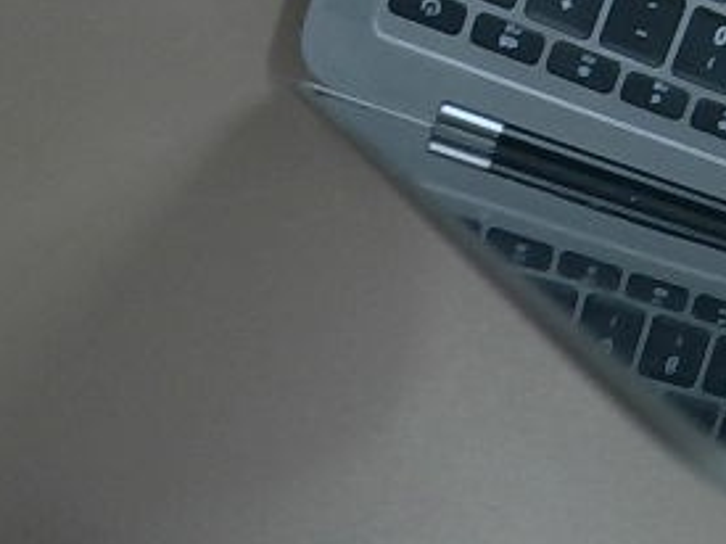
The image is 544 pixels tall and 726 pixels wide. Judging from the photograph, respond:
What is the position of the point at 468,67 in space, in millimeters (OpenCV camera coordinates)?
(24, -46, 279)

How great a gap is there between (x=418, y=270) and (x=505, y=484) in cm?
6.3

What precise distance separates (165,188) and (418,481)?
96mm

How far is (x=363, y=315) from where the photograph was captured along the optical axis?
29.4cm

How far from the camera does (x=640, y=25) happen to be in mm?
283

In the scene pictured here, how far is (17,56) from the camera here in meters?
0.265

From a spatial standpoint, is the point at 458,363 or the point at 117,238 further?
the point at 458,363

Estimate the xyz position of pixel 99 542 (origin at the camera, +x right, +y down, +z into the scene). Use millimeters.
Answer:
(-63, 65, 297)

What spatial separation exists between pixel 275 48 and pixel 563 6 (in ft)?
0.215

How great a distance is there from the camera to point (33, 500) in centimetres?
29.1

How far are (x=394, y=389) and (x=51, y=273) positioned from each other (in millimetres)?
84

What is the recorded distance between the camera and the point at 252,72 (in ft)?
0.900

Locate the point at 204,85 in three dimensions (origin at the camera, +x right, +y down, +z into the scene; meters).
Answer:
(-0.034, -0.040, 0.273)

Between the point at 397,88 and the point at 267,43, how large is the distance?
30 millimetres

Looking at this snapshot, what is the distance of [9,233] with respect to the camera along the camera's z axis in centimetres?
27.5

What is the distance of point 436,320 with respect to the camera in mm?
297

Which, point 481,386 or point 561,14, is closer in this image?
point 561,14

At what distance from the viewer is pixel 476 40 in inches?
10.90

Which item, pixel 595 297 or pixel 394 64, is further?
pixel 595 297

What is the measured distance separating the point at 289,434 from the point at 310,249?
0.046m

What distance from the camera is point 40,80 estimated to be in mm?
268
